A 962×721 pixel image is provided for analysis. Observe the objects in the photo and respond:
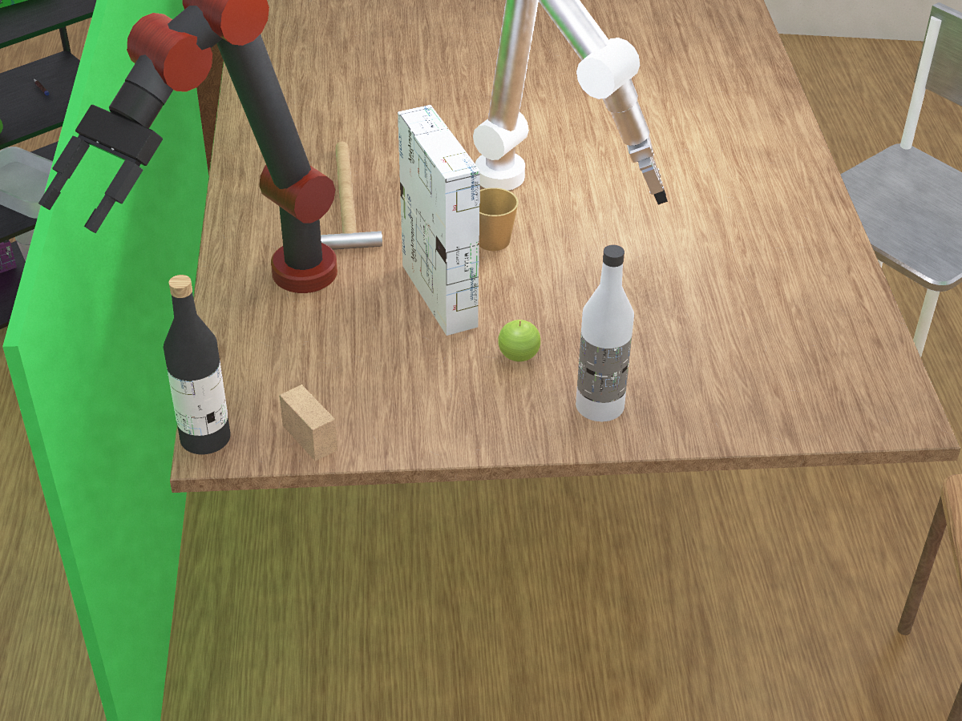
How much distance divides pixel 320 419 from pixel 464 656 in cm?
107.5

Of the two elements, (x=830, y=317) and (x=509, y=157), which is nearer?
(x=830, y=317)

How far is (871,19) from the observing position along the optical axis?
16.263 ft

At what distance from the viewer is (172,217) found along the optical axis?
130.79 inches

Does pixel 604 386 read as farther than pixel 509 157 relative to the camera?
No

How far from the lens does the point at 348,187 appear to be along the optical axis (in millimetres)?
2647

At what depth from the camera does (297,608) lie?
313.4 cm

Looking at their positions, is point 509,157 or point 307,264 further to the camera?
point 509,157

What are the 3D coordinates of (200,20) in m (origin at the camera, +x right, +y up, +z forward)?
(-0.399, 0.483, 2.057)

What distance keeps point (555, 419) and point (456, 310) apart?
0.259 meters

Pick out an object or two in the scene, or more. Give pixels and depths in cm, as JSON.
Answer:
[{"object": "cup", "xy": [496, 218], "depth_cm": 248.8}, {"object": "hammer", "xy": [349, 210], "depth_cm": 259.2}]

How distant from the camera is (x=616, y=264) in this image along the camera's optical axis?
2.057 meters

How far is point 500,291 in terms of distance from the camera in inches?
97.09

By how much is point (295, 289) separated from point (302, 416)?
0.374 metres

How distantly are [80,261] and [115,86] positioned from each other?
0.493 m

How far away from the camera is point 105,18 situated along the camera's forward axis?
2.611 meters

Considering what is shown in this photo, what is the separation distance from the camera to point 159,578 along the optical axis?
2.973 m

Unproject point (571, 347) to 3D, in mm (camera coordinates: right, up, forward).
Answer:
(147, 22, 2360)
